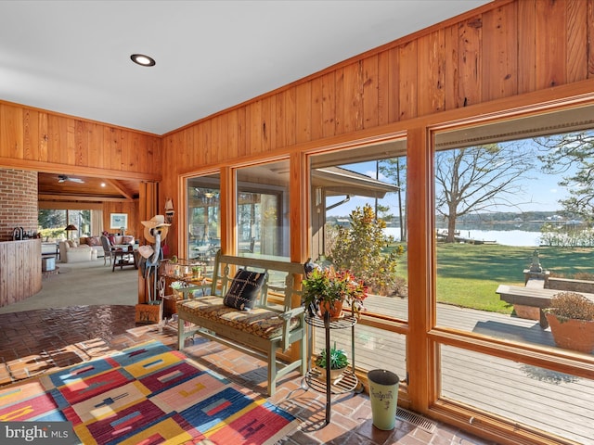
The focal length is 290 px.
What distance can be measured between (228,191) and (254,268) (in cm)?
107

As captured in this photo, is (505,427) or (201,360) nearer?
(505,427)

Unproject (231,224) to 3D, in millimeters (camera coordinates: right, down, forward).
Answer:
(-849, 30, 3764)

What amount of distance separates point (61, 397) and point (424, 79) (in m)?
3.79

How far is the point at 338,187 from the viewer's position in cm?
285

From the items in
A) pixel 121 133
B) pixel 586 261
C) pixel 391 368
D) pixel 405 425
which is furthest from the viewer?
pixel 121 133

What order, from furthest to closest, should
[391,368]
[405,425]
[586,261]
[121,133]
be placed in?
[121,133]
[391,368]
[405,425]
[586,261]

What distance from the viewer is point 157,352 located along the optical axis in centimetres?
318

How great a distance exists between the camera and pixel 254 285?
2.98 metres

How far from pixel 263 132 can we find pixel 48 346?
3.52 meters

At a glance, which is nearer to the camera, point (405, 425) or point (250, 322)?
point (405, 425)

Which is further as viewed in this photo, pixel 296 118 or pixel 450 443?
pixel 296 118

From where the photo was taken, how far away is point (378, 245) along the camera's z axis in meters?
2.59

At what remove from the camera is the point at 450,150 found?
86.5 inches

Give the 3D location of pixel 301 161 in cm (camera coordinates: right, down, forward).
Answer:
(4, -60, 287)

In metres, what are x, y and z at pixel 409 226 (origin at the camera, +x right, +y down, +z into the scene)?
(0.87, 0.03, 2.23)

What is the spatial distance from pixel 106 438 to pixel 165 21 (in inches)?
112

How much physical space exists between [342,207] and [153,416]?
7.47 feet

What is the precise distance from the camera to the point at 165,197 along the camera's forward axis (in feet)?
15.3

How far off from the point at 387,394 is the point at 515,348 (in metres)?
0.88

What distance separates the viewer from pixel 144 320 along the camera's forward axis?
4.12 meters

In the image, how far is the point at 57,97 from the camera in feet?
10.5

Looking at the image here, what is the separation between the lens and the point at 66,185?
36.6 feet
